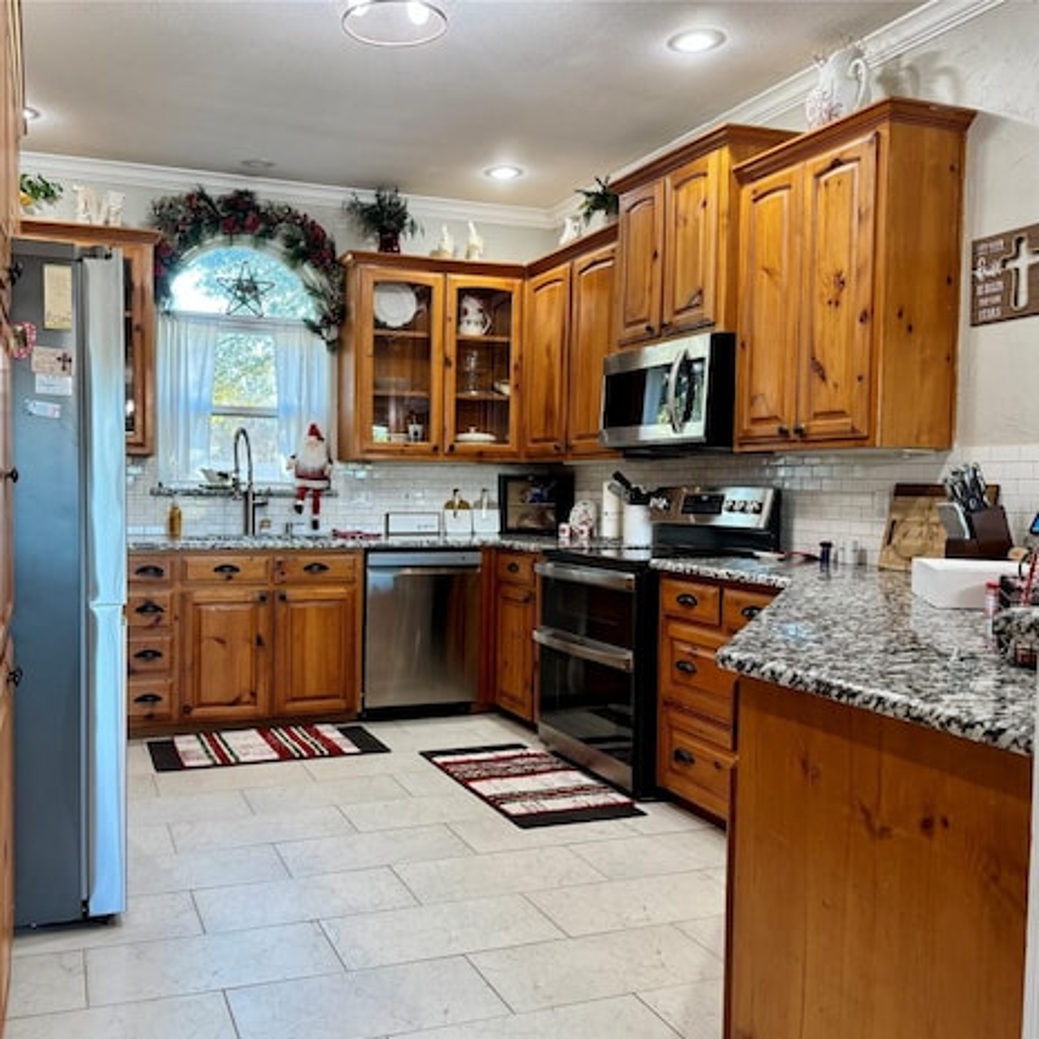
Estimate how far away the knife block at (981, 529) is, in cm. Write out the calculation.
Endpoints: (945, 542), (1013, 542)
Actual size ~ 19.0 cm
Apparent size = 1013 - 945 = 68 px
Focal length ~ 970 px
Distance = focal length * actual size / apparent size = 970 * 19.0 / 68 = 271.0 cm
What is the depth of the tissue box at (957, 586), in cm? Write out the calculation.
Endpoints: (910, 570), (1016, 573)
Actual size ~ 23.3 cm
Apparent size = sqrt((1016 - 910)**2 + (573 - 570)**2) = 106 px
Distance = focal length * actual size / apparent size = 970 * 23.3 / 106 = 213.2 cm
